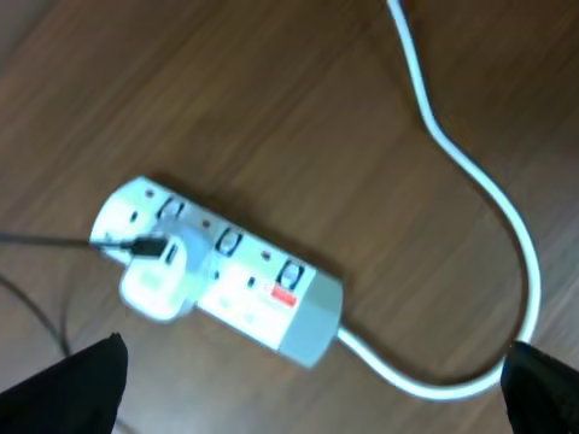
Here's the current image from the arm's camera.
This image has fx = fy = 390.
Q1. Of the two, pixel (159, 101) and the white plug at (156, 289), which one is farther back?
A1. Pixel (159, 101).

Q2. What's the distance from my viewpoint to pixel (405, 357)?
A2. ~0.298 m.

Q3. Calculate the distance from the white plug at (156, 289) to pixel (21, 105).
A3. ~0.246 m.

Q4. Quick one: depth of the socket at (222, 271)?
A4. ~0.301 m.

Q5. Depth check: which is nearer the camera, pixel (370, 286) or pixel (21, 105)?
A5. Pixel (370, 286).

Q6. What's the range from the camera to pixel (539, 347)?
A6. ~0.284 m.

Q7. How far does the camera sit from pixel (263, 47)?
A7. ~0.350 m.

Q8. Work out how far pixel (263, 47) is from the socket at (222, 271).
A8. ~0.201 m.

